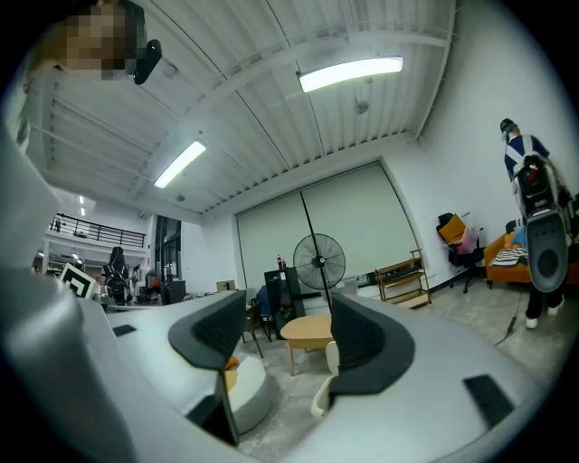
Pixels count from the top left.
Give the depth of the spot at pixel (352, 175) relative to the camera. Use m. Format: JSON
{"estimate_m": 2.540}

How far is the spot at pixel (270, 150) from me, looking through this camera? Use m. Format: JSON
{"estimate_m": 2.149}

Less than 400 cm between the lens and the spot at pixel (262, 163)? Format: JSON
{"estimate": true}

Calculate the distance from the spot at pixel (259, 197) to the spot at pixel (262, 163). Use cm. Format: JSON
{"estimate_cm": 78.6}

